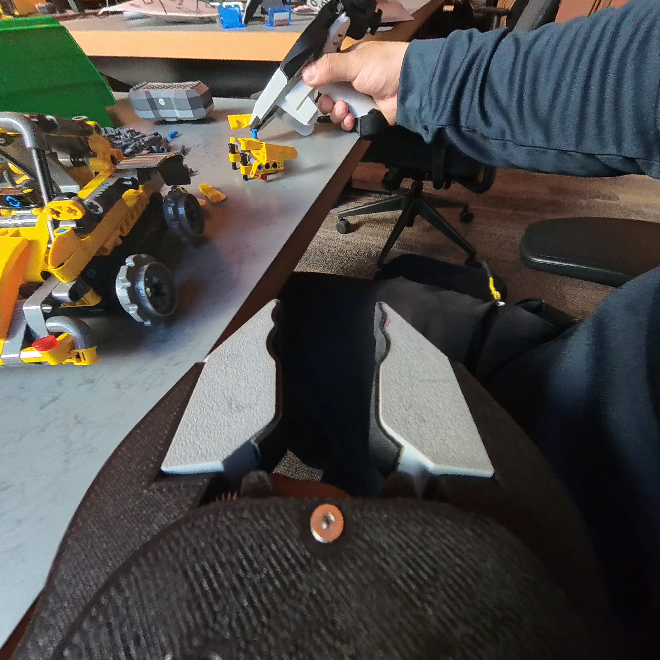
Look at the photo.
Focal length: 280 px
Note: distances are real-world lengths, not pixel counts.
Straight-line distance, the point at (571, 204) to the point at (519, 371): 189 cm.
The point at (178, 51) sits 46 cm from the camera.
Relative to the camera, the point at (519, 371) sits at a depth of 20 cm.
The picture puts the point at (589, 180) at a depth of 166 cm.
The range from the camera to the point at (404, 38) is 47 cm.
